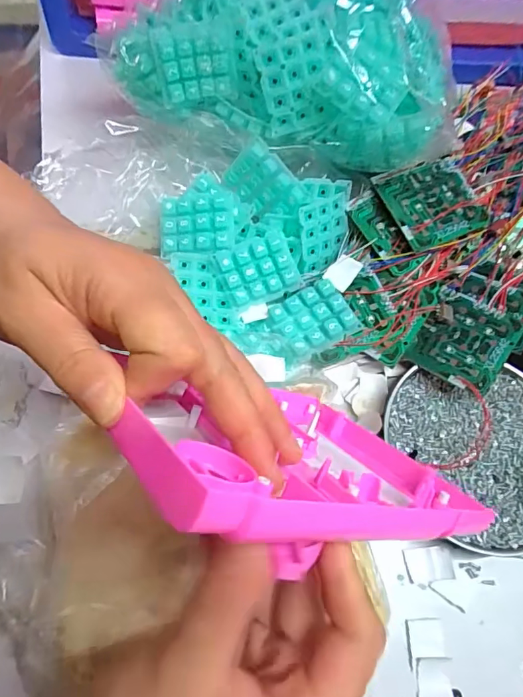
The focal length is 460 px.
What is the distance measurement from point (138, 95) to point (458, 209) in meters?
0.268

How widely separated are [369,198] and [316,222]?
55 millimetres

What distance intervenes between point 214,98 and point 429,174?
18.0cm

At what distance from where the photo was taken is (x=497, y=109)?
402 mm

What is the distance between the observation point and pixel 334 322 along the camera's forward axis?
338 mm

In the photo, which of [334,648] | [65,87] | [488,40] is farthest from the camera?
[488,40]

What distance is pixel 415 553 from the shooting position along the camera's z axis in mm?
303

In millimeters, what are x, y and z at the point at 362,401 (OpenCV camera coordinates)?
(76, 40, 346)

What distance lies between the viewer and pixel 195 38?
32.7 cm

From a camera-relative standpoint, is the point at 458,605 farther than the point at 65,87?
No

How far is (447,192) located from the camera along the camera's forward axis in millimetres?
369

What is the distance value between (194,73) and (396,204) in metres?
0.182

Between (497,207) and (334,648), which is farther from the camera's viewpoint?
(497,207)

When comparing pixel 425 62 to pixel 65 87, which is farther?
pixel 65 87

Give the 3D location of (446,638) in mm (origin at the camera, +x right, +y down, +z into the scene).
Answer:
(114, 179, 284)

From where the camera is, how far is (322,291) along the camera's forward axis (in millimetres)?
347

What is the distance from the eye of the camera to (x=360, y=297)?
35.4 cm

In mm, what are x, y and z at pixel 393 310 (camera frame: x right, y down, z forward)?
(100, -28, 348)

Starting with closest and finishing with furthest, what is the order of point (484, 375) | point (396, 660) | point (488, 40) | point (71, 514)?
point (71, 514) < point (396, 660) < point (484, 375) < point (488, 40)

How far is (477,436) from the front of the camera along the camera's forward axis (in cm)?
33.2

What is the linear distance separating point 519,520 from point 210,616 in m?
0.239

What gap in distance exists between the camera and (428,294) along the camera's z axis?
1.169ft

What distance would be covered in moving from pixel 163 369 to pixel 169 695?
104mm
